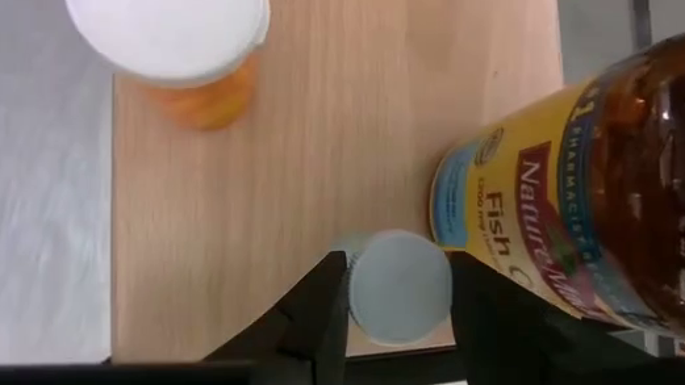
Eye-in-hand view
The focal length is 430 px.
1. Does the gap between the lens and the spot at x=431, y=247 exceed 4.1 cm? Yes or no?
yes
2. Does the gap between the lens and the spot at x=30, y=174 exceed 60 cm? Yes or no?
no
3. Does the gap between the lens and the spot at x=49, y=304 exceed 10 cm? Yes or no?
yes
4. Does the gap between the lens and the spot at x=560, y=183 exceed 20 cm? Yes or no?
no
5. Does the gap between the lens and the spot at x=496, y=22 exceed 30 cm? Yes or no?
no
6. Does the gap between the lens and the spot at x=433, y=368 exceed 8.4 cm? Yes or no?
yes
